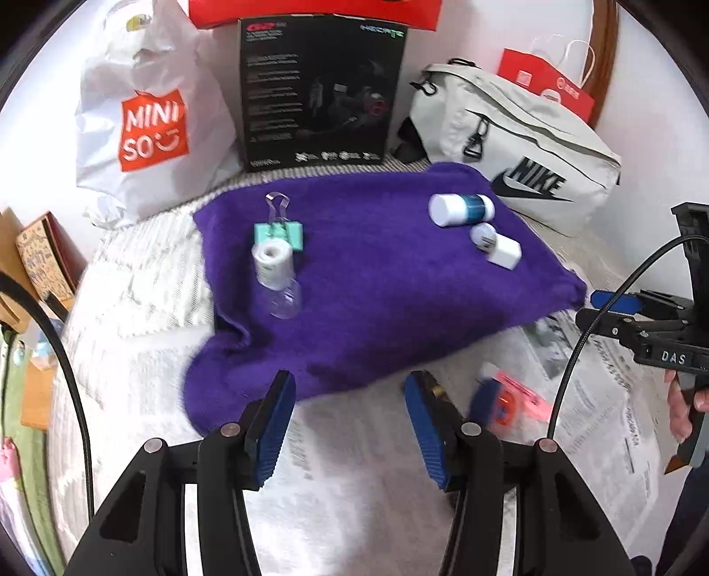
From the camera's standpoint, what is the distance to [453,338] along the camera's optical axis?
202 mm

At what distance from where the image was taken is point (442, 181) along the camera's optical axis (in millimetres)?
308

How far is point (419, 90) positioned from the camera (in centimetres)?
31.9

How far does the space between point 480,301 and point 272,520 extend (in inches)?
9.34

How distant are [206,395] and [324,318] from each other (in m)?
0.103

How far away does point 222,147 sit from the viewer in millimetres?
275

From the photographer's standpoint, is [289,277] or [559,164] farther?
[559,164]

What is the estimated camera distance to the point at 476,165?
12.23 inches

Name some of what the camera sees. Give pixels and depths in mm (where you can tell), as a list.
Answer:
- pink tube (523,395): 170 mm
- white charger cube (503,251): 244 mm
- white Miniso bag (146,129)
- white-and-teal cylinder (461,209): 267 mm
- grey Nike bag (519,155): 280 mm
- purple towel (377,275): 234 mm

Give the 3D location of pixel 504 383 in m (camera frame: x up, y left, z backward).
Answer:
(-0.056, -0.113, -0.173)

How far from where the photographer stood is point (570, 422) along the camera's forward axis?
163mm

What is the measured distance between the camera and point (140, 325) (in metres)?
0.187

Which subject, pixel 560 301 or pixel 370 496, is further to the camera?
pixel 560 301

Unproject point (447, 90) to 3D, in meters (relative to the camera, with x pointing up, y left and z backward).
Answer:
(0.301, -0.134, -0.268)

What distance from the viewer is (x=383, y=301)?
21.8 centimetres

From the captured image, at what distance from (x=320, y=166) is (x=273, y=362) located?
32.0 cm

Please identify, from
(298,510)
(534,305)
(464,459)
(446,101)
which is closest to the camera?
(464,459)
